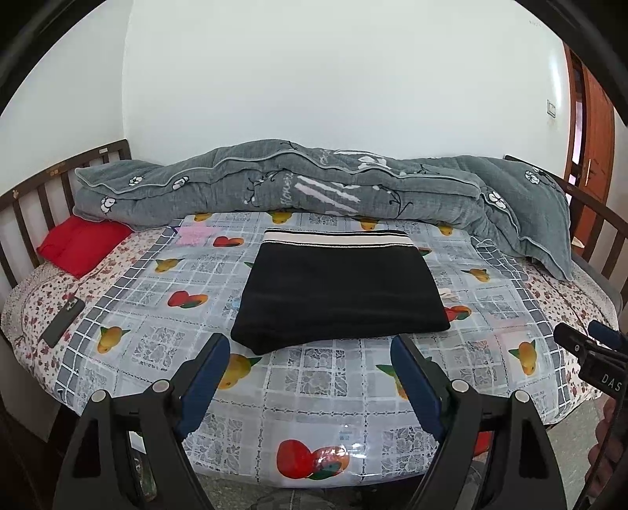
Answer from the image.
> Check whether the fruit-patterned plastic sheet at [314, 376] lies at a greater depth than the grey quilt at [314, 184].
No.
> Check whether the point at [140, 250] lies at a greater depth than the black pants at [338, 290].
Yes.
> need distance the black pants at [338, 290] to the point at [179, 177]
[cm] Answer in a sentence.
The real-world distance between the black pants at [338, 290] and the point at [179, 177] is approximately 61.7 centimeters.
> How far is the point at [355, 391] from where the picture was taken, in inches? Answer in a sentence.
Along the camera's viewing axis, the point at [355, 391] is 10.6 inches out.
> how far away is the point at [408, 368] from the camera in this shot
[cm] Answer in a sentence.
The point at [408, 368] appears at a camera distance of 9.4 centimeters.
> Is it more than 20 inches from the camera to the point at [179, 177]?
Yes.
